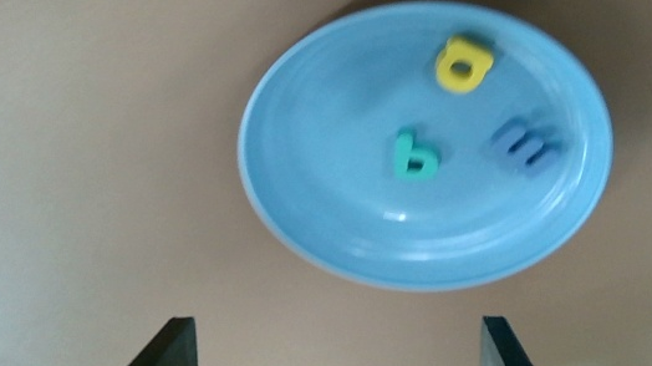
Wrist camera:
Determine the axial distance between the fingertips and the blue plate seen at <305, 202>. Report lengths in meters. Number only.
0.131
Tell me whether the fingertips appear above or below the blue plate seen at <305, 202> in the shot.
below
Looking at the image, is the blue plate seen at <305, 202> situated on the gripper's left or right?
left
